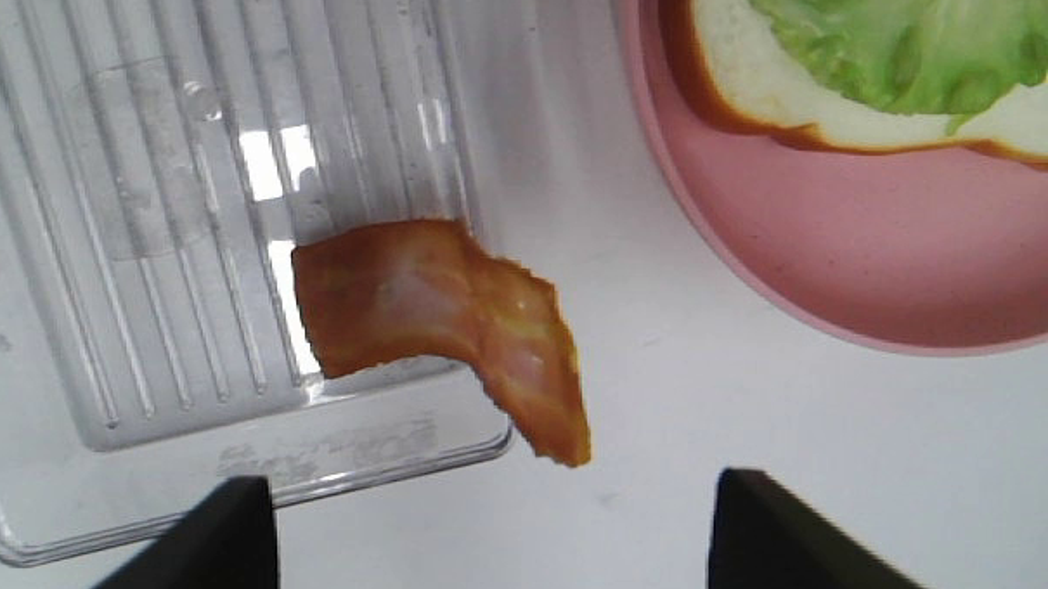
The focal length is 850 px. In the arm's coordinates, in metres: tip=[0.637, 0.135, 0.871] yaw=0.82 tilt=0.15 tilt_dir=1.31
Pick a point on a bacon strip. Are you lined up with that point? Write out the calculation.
Bacon strip: at (444, 321)
Where the gripper would land: (423, 287)
Error right in the image ≈ 0.007 m
Error up in the image ≈ -0.010 m
Image right, in the arm's axes = (cos(yaw), sin(yaw)) = (cos(0.82), sin(0.82)) = (0.682, 0.731)
Image up, in the arm's axes = (-sin(yaw), cos(yaw)) = (-0.731, 0.682)
Move = error right * image right + error up * image up = 0.007 * (0.682, 0.731) + (-0.010) * (-0.731, 0.682) = (0.012, -0.002) m
Goal = tip + move = (0.637, 0.135) + (0.012, -0.002) = (0.649, 0.133) m
Distance to move = sqrt(0.012^2 + (-0.002)^2) = 0.012 m
Lined up (within 0.02 m)? 0.012 < 0.02, so yes
